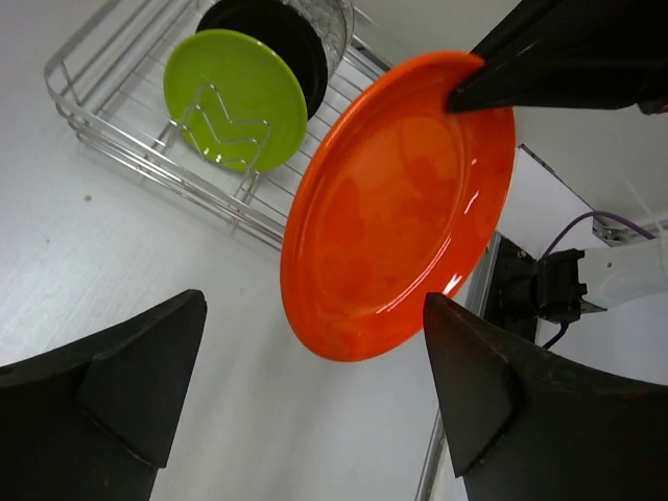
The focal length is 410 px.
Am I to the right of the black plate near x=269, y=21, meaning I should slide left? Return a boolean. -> true
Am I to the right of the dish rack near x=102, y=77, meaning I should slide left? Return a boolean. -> true
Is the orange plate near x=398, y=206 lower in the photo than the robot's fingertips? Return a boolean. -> False.
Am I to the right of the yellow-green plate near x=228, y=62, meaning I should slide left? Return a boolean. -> true
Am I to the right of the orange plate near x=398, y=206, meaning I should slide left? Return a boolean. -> false
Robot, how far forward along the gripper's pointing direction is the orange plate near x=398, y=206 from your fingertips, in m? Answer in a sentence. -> The forward offset of the orange plate near x=398, y=206 from the gripper's fingertips along the tool axis is 0.069 m.
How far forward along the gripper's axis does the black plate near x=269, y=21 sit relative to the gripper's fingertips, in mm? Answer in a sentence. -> The forward offset of the black plate near x=269, y=21 from the gripper's fingertips along the tool axis is 363 mm.
